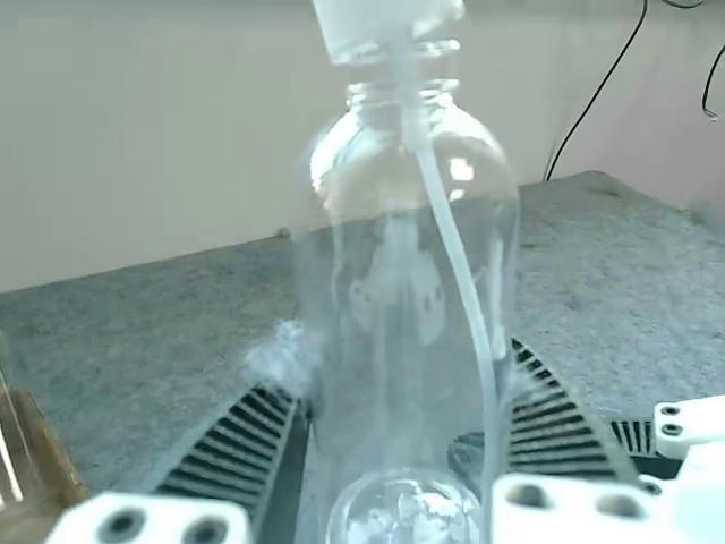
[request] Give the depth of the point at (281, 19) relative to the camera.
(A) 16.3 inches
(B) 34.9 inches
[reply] (A)
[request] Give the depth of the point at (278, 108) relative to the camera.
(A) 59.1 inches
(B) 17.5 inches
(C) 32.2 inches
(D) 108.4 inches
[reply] (B)
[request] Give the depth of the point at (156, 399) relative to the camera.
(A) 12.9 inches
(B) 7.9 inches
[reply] (A)
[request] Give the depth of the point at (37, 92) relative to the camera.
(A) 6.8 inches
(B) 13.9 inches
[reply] (B)
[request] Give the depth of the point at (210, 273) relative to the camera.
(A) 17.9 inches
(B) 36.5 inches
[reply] (A)
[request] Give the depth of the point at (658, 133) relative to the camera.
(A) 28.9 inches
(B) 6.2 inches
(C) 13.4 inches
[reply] (A)
